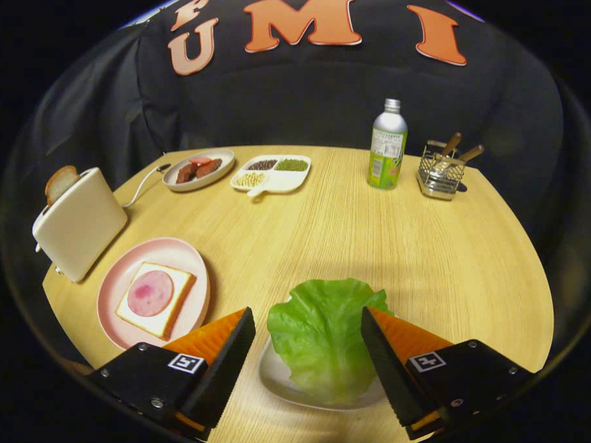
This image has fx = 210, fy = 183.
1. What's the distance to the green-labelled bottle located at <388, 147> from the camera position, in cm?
In this image, the depth of the green-labelled bottle located at <388, 147> is roughly 31.4 centimetres.
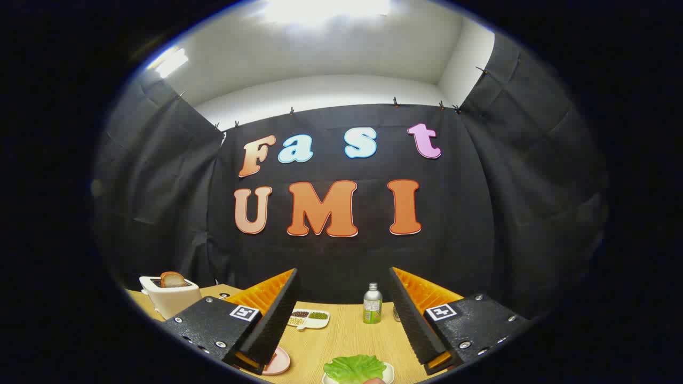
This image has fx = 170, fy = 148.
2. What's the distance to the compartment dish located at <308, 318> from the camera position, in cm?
In this image, the depth of the compartment dish located at <308, 318> is roughly 47.7 centimetres.
